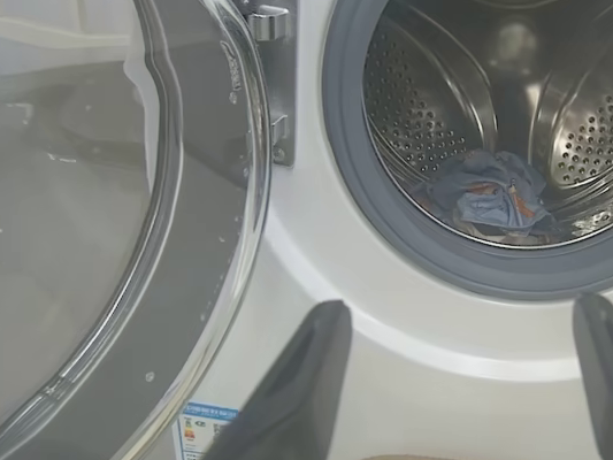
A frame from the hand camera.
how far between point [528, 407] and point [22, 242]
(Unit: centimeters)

40.0 cm.

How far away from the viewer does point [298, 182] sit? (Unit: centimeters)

43.9 cm.

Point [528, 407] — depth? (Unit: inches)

18.5 in.

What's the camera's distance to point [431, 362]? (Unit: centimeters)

47.5 cm.

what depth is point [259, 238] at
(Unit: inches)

10.8 in.

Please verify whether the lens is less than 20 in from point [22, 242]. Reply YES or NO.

YES.

